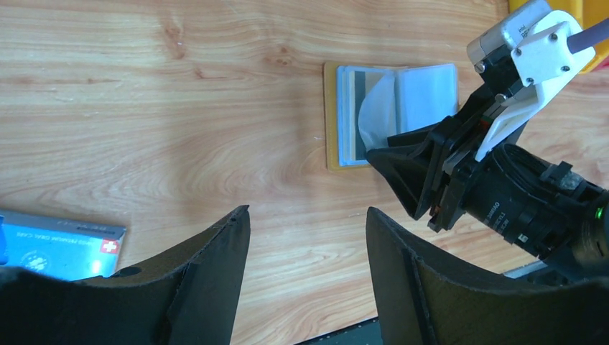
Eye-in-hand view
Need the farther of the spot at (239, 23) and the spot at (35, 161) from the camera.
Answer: spot at (239, 23)
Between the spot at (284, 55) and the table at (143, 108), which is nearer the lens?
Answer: table at (143, 108)
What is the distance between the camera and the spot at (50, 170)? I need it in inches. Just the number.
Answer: 8.5
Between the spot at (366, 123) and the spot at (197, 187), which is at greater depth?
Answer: spot at (366, 123)
